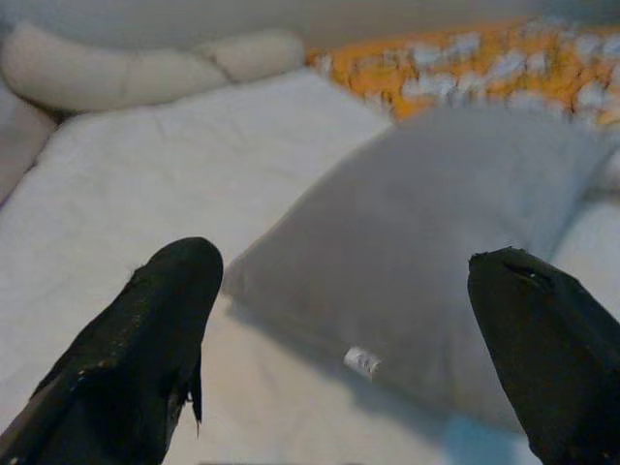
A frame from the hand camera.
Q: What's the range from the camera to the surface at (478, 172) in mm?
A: The surface at (478, 172) lies at roughly 318 millimetres from the camera.
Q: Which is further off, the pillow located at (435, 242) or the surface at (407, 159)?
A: Given the pillow located at (435, 242) and the surface at (407, 159), the farther one from the lens is the surface at (407, 159).
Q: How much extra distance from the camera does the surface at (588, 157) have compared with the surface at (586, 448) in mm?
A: From the camera, the surface at (588, 157) is more distant than the surface at (586, 448) by 335 millimetres.
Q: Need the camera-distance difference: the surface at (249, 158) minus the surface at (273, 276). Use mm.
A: The extra depth of the surface at (249, 158) over the surface at (273, 276) is 382 millimetres.
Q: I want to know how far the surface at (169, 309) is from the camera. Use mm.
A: From where the picture was taken, the surface at (169, 309) is about 71 millimetres away.
